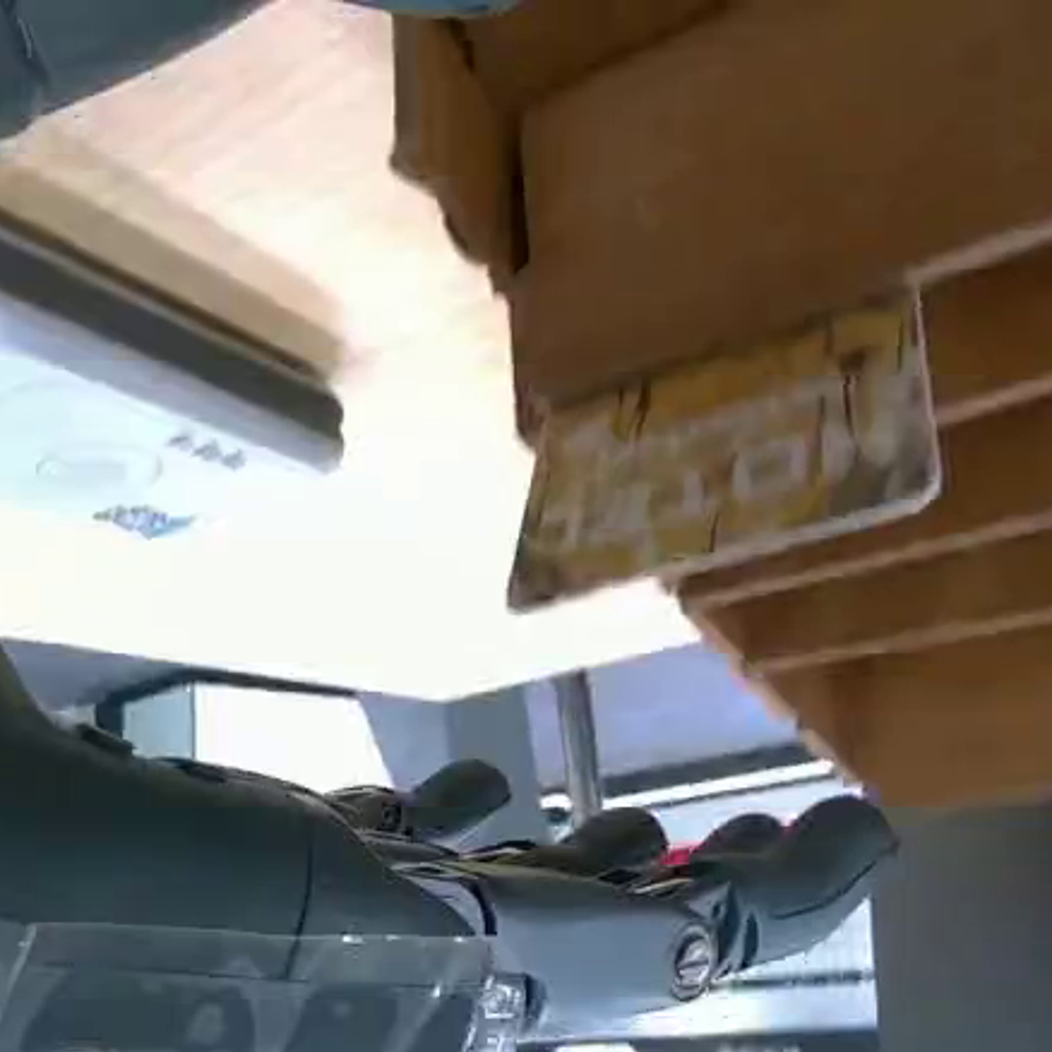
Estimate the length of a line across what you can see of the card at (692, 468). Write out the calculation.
Real size ≈ 5.4 cm
Endpoints: (525, 519), (929, 397)
Apparent size = √((929 − 525)² + (519 − 397)²) = 422 px
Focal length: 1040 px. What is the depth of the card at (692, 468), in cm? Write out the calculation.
Depth = focal length × real size ÷ apparent size = 1040 × 5.4 ÷ 422 = 13.3 cm
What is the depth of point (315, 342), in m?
0.281
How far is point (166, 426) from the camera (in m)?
0.254
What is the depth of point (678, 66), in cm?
15.7
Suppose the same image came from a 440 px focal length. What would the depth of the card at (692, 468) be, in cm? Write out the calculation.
Depth = focal length × real size ÷ apparent size = 440 × 5.4 ÷ 422 = 5.6 cm
